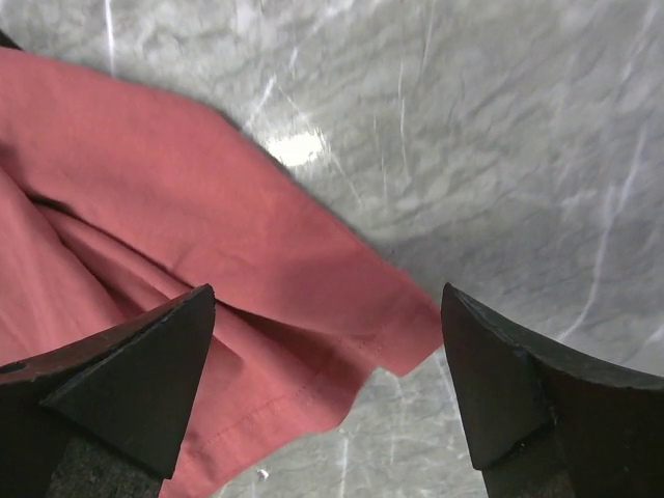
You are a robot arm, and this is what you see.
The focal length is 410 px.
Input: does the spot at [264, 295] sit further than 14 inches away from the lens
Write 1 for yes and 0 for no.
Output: 0
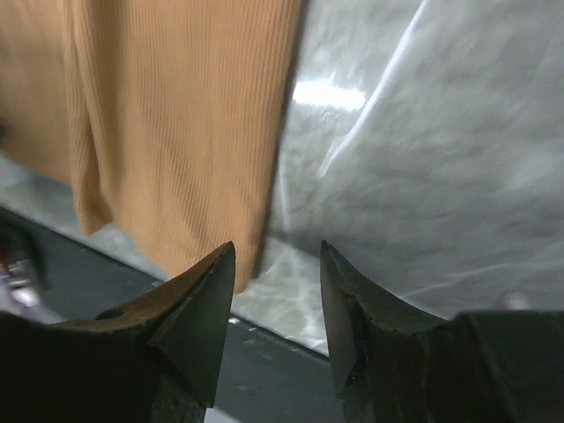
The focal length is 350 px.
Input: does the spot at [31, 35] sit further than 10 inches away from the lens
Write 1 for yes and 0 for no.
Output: 0
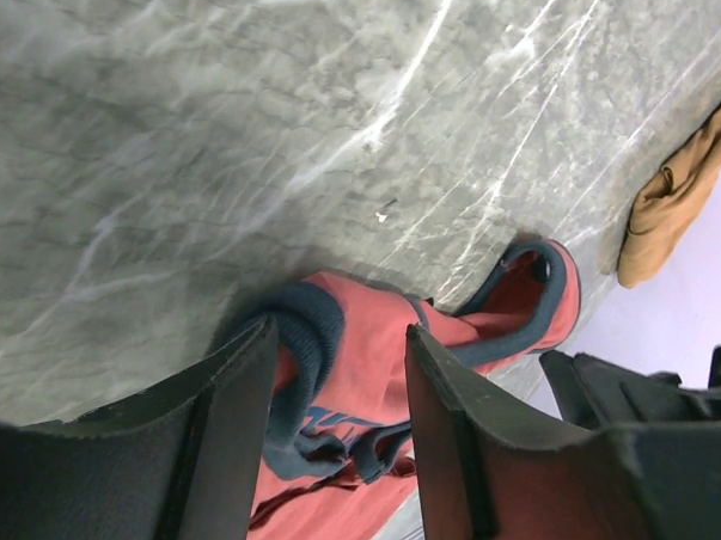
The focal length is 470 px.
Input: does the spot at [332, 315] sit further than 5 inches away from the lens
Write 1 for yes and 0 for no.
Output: 1
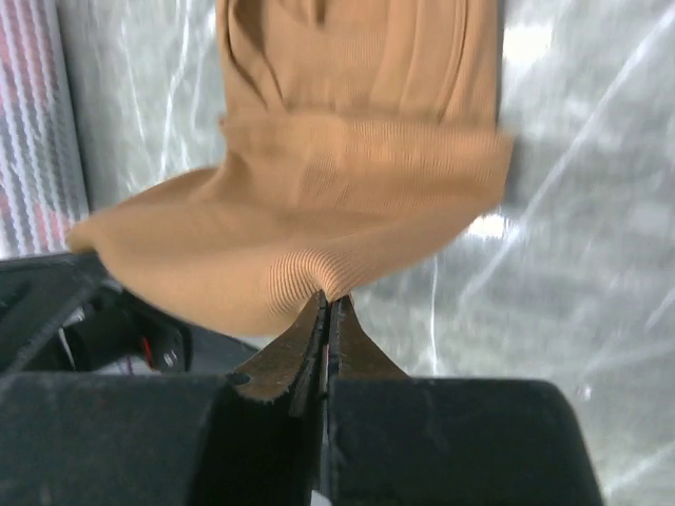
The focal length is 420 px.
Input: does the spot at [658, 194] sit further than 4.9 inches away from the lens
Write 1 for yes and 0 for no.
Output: 1
